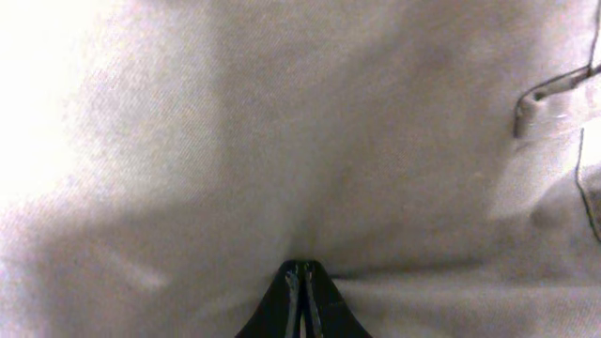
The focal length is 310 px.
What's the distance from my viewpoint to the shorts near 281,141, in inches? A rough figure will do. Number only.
4
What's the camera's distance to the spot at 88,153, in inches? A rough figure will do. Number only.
4
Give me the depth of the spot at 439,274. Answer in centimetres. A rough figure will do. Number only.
11
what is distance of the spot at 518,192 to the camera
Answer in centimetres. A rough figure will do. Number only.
11
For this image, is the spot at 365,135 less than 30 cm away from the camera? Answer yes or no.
yes
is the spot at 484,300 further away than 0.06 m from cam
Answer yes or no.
yes
